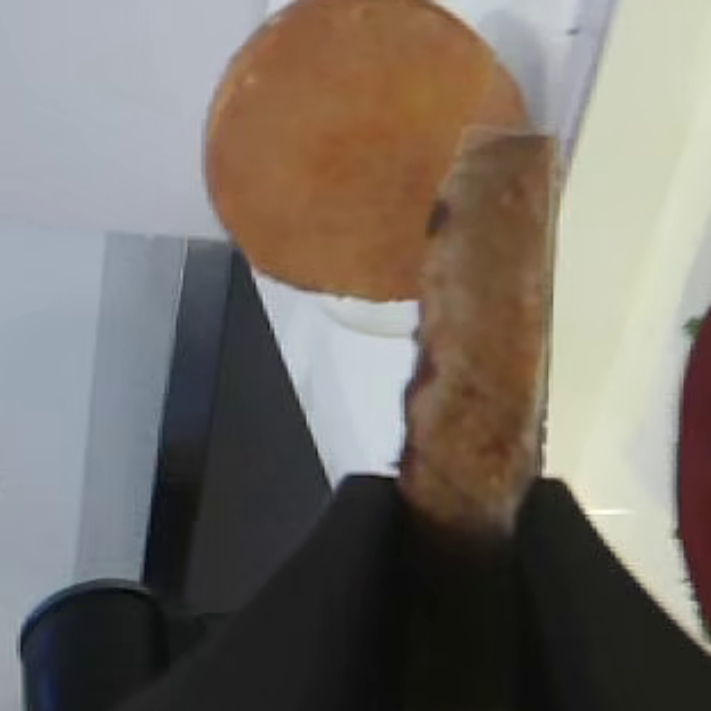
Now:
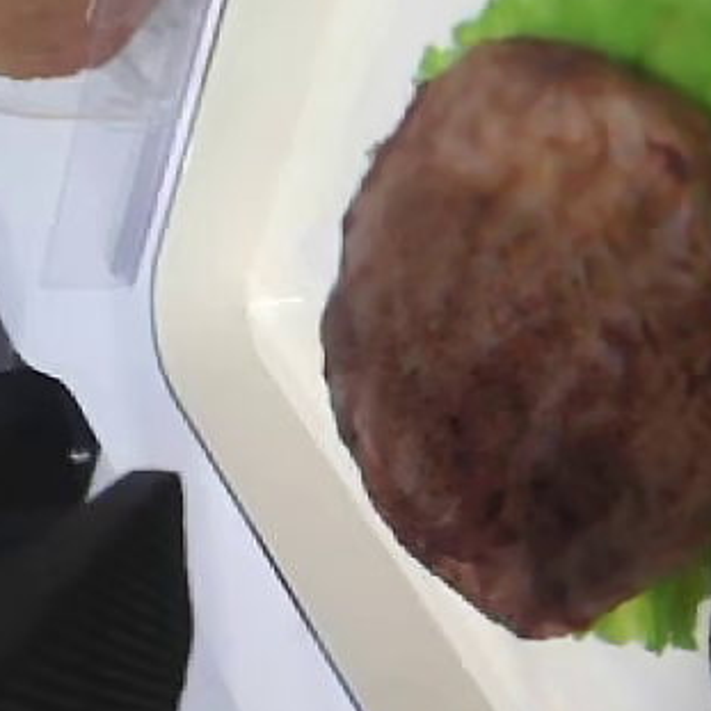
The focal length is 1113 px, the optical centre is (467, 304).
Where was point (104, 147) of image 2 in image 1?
hidden
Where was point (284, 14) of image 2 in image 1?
[611, 219]
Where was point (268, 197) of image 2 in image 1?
[594, 403]
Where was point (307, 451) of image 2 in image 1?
hidden
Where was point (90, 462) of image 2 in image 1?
hidden
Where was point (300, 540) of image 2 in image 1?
out of view
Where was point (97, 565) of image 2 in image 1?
on the gripper
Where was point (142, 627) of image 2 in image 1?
on the gripper
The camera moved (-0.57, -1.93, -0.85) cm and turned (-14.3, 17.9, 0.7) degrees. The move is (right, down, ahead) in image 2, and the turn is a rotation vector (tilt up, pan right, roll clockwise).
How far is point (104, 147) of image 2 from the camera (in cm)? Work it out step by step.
In image 1: hidden, so can't triangulate
Depth by eye ≈ 38.0 cm
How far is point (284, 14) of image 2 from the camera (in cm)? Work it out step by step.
In image 1: (611, 219)
Lens distortion: small
With the camera's turn undone = (611, 219) rotated by (14.3, -17.9, -0.7) degrees = (254, -76)
Shift in y = -76 − 14 = -90 px
Pixels from centre = -76 − 304 = -380 px
Depth = (focal length × move down − pixels from centre × move ahead) / shift = (1113 × (-1.93) − (-380) × (-0.85)) / (-90) = (-2148.09 − 323) / (-90) = -2471.09 / (-90) = 27.5 cm
